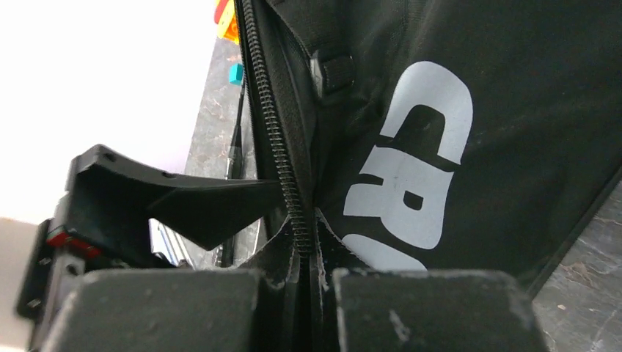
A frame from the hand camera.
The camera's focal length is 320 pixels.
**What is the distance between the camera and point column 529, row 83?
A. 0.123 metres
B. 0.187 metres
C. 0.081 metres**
B. 0.187 metres

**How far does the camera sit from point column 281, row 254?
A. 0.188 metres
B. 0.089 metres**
B. 0.089 metres

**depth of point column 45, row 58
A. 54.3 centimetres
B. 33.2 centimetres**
A. 54.3 centimetres

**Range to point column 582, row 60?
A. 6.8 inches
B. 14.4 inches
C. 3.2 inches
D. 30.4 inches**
A. 6.8 inches

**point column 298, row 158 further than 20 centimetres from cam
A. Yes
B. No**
B. No

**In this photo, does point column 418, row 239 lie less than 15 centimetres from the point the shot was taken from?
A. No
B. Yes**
A. No

